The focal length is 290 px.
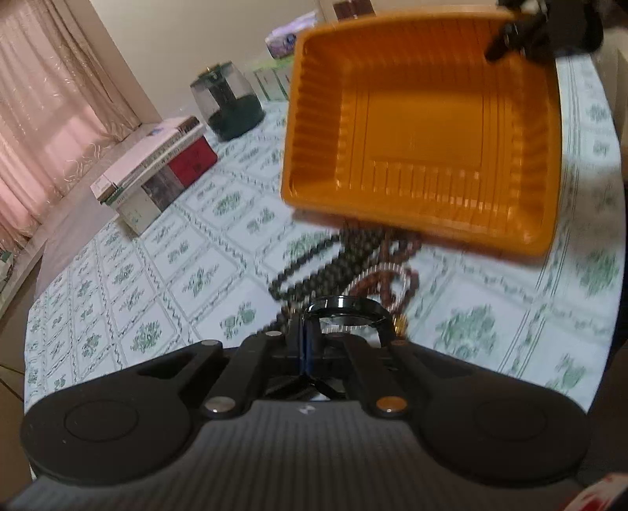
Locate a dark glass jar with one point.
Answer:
(228, 102)

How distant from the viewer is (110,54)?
3.177 feet

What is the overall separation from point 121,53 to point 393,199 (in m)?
1.35

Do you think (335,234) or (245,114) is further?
(245,114)

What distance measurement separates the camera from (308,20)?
21.27 inches

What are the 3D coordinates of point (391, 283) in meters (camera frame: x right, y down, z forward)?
(0.069, 0.027, 0.227)

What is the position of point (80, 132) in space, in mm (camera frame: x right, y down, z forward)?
(-1492, -775, 1388)

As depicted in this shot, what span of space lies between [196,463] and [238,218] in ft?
1.13

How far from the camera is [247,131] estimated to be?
1.871ft

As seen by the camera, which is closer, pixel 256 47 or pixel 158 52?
pixel 158 52

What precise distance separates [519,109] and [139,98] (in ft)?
5.17

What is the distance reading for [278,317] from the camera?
239mm

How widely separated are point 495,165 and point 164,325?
1.248ft

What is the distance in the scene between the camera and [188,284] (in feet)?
1.06

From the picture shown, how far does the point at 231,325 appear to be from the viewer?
26.1 centimetres

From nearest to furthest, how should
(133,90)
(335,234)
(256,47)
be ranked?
1. (335,234)
2. (133,90)
3. (256,47)

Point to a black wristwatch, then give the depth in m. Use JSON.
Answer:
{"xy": [347, 314], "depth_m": 0.140}

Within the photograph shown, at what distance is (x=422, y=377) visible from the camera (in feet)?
0.23

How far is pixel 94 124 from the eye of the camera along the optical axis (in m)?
1.43
